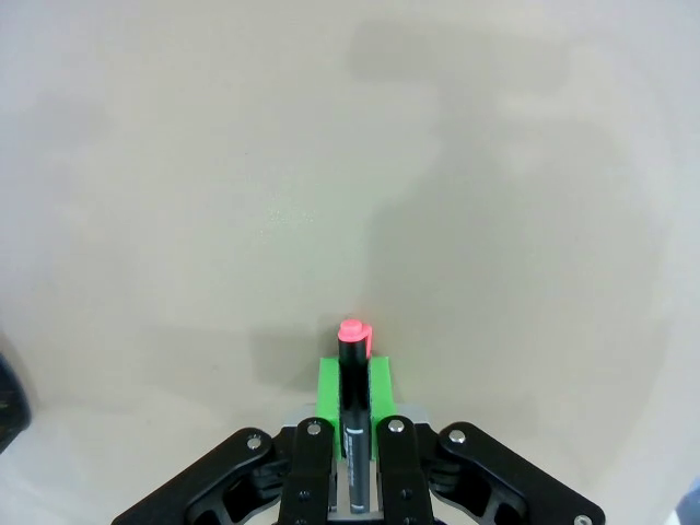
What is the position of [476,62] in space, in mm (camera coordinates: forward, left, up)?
(123, -45, 75)

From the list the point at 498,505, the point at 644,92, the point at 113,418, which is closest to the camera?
the point at 498,505

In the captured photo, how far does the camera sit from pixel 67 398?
18.2 centimetres

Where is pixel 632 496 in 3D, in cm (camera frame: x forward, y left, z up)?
(19.6, -19.8, -15.7)

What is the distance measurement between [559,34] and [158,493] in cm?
19.6

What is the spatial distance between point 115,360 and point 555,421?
22.1 centimetres

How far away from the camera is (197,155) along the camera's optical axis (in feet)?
0.452

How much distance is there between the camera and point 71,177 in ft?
0.462

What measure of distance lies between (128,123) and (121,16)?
4.7 centimetres

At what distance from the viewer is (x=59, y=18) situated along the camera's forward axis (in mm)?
116

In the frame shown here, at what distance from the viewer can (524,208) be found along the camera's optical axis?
14.0 centimetres

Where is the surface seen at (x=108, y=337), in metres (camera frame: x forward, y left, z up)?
(0.166, 0.116, -0.031)

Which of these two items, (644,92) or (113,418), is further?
(113,418)

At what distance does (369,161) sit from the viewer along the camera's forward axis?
0.137 metres

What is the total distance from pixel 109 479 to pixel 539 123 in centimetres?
30.8

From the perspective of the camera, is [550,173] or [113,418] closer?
[550,173]

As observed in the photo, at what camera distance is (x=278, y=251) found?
0.149 m

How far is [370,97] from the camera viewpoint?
0.424 ft

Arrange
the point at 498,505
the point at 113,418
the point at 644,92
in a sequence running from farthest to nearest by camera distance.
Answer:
1. the point at 113,418
2. the point at 644,92
3. the point at 498,505

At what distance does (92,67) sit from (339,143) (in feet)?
0.365

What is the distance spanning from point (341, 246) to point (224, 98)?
0.231ft

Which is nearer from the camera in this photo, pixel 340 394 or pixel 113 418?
pixel 340 394

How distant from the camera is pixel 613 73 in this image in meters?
0.119
